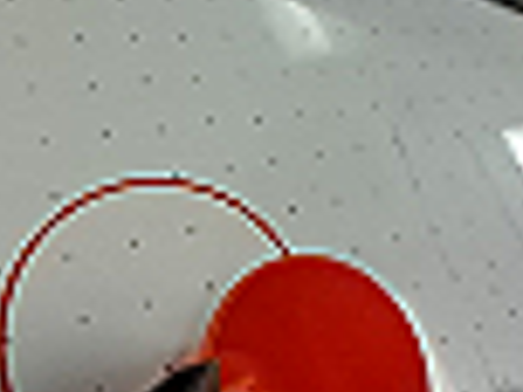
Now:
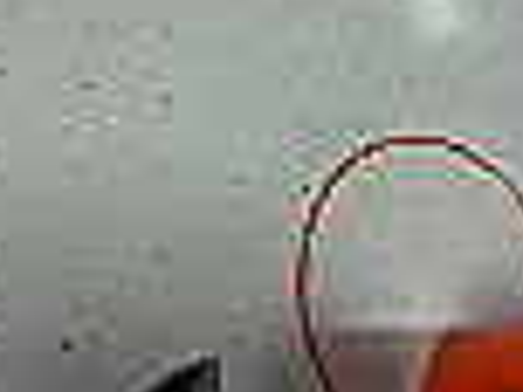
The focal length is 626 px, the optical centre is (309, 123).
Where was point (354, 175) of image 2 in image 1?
[51, 240]
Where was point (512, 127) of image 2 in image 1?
[225, 144]
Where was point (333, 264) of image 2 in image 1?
[35, 333]
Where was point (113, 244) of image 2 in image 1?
out of view
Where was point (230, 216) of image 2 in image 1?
out of view
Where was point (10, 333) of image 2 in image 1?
out of view
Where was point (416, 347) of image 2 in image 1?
[142, 383]
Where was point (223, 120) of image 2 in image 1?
out of view
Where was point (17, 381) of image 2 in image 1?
out of view
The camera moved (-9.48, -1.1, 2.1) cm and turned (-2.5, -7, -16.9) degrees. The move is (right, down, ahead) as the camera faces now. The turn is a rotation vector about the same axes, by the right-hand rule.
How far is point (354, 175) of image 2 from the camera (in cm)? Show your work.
In image 1: (51, 240)
Lens distortion: small
Corrected for the turn = (51, 240) rotated by (2.5, 7, 16.9) degrees = (119, 143)
Parallax in x = 119 - 354 = -235 px
Pixels from centre = 119 - 309 = -190 px
Depth = (focal length * move right - pixels from centre * move ahead) / parallax = (626 * (-9.48) - (-190) * 2.1) / (-235) = (-5934.48 - (-399)) / (-235) = -5535.48 / (-235) = 23.6 cm
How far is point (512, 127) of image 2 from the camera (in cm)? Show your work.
In image 1: (225, 144)
Lens distortion: small
Corrected for the turn = (225, 144) rotated by (2.5, 7, 16.9) degrees = (302, 103)
Parallax in x = 302 - 512 = -210 px
Pixels from centre = 302 - 309 = -7 px
Depth = (focal length * move right - pixels from centre * move ahead) / parallax = (626 * (-9.48) - (-7) * 2.1) / (-210) = (-5934.48 - (-14.7)) / (-210) = -5919.78 / (-210) = 28.2 cm
